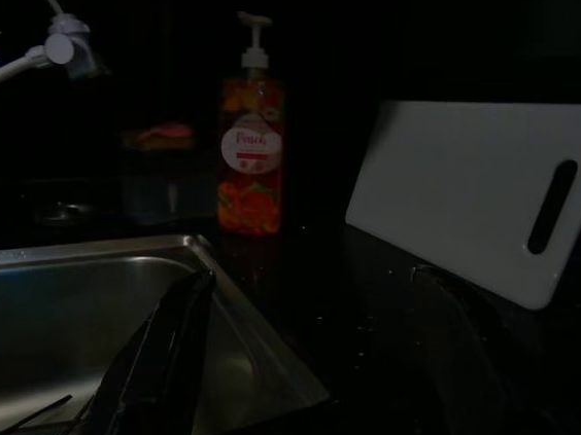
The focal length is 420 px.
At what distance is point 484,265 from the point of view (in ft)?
1.47

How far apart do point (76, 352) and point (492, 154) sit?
0.58m

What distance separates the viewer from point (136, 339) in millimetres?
74

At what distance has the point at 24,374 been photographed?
537 millimetres

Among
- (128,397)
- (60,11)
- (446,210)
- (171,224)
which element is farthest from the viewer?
(171,224)

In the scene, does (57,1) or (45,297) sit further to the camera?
(45,297)

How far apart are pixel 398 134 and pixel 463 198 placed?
0.15 metres

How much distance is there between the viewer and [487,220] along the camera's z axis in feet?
1.50

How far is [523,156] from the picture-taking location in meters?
0.44

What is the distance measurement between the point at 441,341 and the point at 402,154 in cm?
50.9

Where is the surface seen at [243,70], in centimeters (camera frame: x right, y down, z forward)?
(-6.0, -18.7, 52.5)

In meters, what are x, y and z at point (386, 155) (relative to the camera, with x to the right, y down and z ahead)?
(0.136, -0.089, 0.595)

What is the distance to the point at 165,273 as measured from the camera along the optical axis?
1.819ft

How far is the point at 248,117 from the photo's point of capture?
51.8 cm

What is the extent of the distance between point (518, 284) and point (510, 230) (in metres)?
0.06

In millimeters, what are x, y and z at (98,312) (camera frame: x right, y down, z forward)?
(-259, 127, 552)

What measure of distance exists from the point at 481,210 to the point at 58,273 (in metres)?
0.52

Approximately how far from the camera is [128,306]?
561 millimetres

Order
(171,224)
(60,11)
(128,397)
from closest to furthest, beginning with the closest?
(128,397), (60,11), (171,224)

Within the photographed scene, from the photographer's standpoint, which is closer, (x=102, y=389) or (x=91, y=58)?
(x=102, y=389)

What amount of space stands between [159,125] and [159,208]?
116 millimetres

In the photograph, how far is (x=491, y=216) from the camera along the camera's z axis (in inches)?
17.89

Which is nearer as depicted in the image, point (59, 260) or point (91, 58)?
point (91, 58)
